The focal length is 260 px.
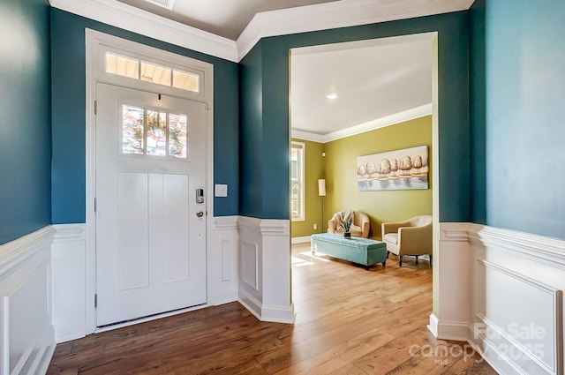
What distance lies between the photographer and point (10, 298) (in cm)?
118

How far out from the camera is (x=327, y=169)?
6840 millimetres

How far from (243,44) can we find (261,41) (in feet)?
1.14

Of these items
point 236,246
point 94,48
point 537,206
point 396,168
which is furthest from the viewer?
point 396,168

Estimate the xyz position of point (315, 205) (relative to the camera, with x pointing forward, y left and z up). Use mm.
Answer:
(6758, -858, -458)

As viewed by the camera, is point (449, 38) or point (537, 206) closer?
point (537, 206)

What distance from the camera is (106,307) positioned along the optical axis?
2.18m

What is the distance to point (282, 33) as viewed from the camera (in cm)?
238

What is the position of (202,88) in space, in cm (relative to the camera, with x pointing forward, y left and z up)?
(267, 82, 101)

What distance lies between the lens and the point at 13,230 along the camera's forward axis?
1.29m

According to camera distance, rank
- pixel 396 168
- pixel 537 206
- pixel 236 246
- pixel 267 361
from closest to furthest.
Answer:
pixel 537 206 → pixel 267 361 → pixel 236 246 → pixel 396 168

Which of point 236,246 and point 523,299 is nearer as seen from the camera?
point 523,299

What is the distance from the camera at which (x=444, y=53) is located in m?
2.06

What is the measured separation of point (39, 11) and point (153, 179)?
1370 millimetres

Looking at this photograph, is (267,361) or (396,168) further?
(396,168)

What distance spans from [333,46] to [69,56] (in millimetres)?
2172

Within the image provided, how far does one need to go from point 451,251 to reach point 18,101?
9.79ft

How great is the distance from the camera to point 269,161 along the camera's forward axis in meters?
2.40

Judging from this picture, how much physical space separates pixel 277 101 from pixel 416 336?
7.54 feet

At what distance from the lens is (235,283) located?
2799mm

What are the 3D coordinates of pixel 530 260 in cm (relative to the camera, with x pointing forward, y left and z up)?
(141, -134, -40)

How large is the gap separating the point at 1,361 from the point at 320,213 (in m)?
6.15

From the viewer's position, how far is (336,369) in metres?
1.68
